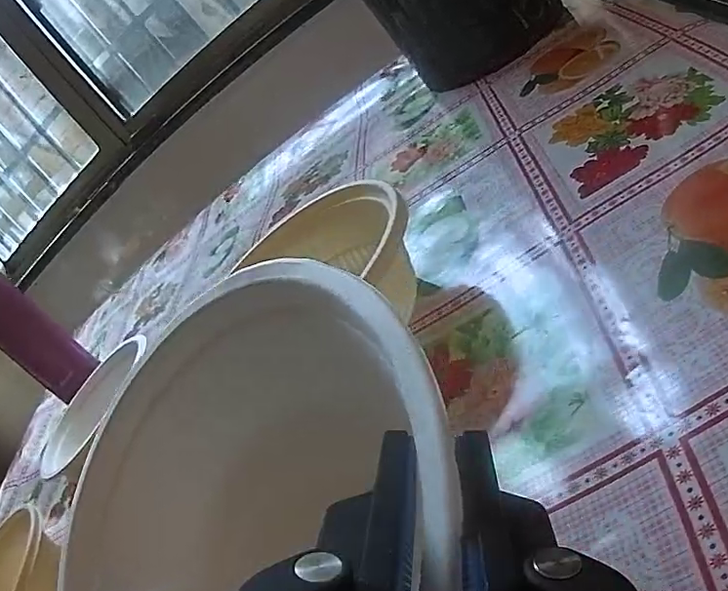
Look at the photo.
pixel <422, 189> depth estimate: 389 millimeters
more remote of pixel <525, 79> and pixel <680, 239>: Pixel <525, 79>
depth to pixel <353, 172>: 509 millimeters
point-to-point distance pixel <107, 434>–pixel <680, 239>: 214 millimeters
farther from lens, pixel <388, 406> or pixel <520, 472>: Pixel <520, 472>
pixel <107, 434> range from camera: 183 millimeters
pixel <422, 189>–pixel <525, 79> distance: 122 millimeters
